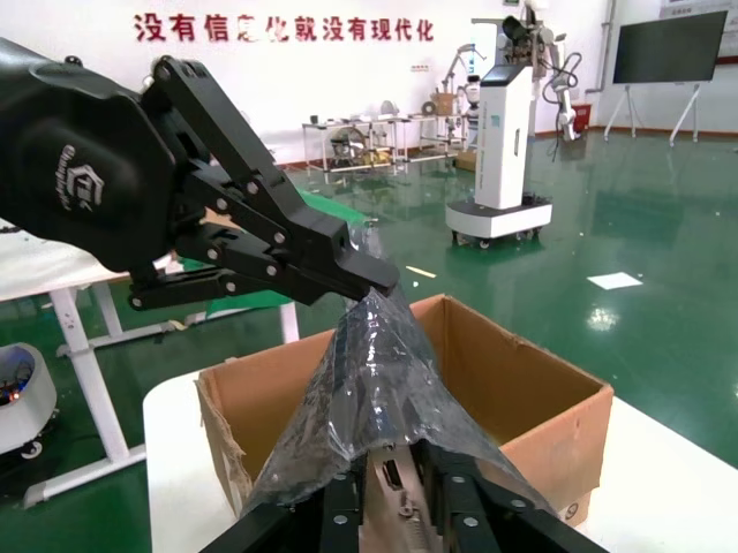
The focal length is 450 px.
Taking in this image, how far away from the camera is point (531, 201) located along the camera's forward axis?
10.624ft

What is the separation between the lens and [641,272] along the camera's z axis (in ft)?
8.708

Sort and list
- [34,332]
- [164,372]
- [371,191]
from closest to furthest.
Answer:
[164,372] < [34,332] < [371,191]

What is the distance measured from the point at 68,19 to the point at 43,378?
4.778 m

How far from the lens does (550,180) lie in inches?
188.81

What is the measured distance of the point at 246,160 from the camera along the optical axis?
0.174 meters

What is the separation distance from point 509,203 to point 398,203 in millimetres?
1530

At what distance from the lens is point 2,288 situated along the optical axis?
1.083 metres

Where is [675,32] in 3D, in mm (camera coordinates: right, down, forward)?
(3667, -2982, 5394)

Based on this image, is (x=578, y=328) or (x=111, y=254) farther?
(x=578, y=328)

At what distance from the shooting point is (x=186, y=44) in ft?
17.066

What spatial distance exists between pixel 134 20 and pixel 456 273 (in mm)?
4739

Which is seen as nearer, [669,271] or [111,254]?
[111,254]

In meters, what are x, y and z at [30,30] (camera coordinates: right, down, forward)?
(-3.487, -2.550, 4.577)

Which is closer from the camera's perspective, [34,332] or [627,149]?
[34,332]

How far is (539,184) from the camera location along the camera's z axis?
465.0cm

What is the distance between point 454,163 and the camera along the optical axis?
19.158 feet

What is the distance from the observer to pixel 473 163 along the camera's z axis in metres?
5.488

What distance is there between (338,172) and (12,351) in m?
4.553

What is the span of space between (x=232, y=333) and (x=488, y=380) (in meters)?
1.969

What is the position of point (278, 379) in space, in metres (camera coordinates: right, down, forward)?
(-0.101, 0.109, 0.492)

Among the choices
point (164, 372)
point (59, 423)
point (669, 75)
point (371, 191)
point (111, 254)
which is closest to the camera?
point (111, 254)

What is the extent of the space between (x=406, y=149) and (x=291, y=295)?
20.461 ft
